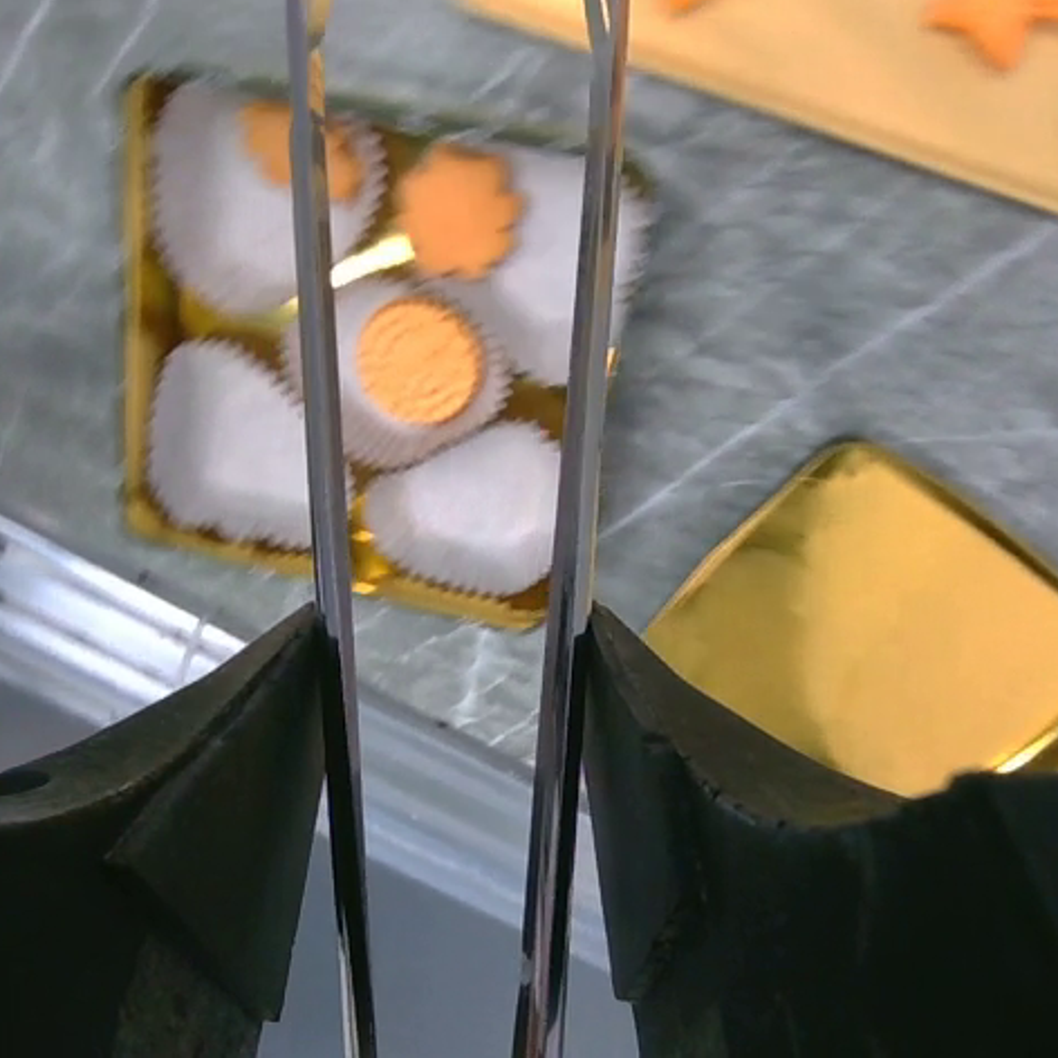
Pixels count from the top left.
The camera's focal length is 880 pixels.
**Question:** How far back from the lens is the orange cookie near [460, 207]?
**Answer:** 301 millimetres.

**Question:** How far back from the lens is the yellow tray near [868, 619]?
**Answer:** 367 millimetres.

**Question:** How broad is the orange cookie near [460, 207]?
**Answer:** 43 millimetres.

